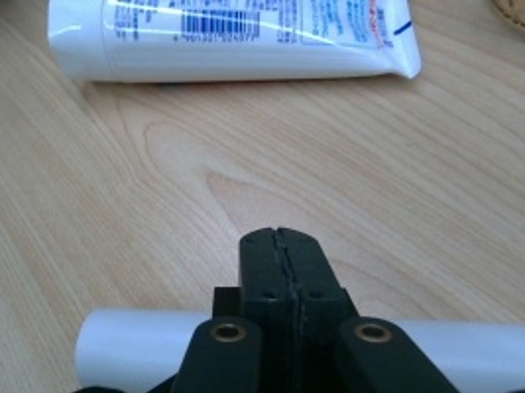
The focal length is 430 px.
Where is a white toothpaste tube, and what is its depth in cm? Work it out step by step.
Position in the image: (236, 40)
Endpoints: (50, 41), (415, 41)
Size in the image = 415 − 50 = 365 px
Actual size ≈ 15.4 cm
Distance from the camera = focal length × actual size / size in the image = 430 × 15.4 / 365 = 18.1 cm
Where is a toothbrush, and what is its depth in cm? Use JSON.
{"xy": [512, 364], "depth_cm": 8.3}
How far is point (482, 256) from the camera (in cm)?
13.4
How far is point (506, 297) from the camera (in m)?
0.13
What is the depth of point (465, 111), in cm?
16.3
